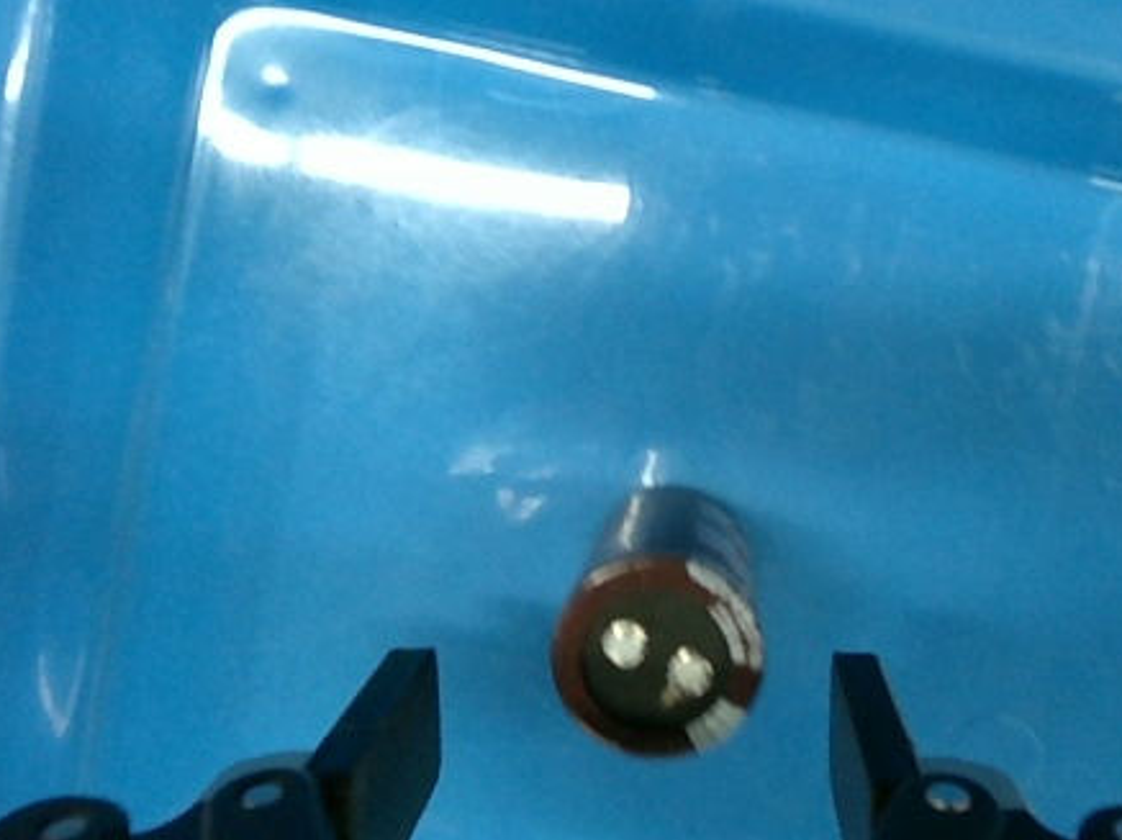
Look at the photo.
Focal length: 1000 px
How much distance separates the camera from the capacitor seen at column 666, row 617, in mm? I'd estimate 142 millimeters.
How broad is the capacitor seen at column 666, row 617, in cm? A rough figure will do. That'd be about 3 centimeters.
